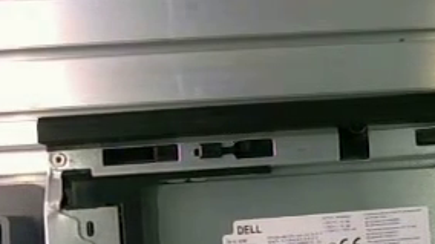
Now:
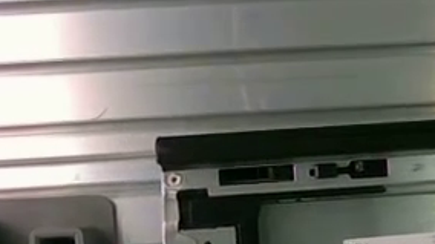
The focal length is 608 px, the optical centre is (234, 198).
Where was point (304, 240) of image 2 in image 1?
[193, 221]
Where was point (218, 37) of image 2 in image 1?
[154, 26]
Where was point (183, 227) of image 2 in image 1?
[65, 207]
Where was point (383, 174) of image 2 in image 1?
[269, 154]
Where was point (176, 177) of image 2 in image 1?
[61, 157]
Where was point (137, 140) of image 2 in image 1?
hidden
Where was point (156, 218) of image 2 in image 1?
hidden
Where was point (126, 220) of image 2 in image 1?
hidden
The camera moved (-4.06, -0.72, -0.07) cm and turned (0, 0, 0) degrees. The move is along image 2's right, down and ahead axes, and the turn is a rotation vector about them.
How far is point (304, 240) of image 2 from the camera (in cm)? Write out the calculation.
Same point in image 1: (193, 221)
Lens distortion: small
Corrected for the turn = (193, 221) rotated by (0, 0, 0) degrees = (193, 221)
Disparity in x = 193 - 304 = -111 px
Pixels from centre = 193 - 234 = -41 px
Depth = (focal length * move right - pixels from centre * move ahead) / disparity = (608 * (-4.06) - (-41) * (-0.07)) / (-111) = (-2468.48 - 2.87) / (-111) = -2471.35 / (-111) = 22.3 cm
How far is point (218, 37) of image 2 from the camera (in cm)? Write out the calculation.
Same point in image 1: (154, 26)
Lens distortion: small
Corrected for the turn = (154, 26) rotated by (0, 0, 0) degrees = (154, 26)
Disparity in x = 154 - 218 = -64 px
Pixels from centre = 154 - 234 = -80 px
Depth = (focal length * move right - pixels from centre * move ahead) / disparity = (608 * (-4.06) - (-80) * (-0.07)) / (-64) = (-2468.48 - 5.6) / (-64) = -2474.08 / (-64) = 38.7 cm
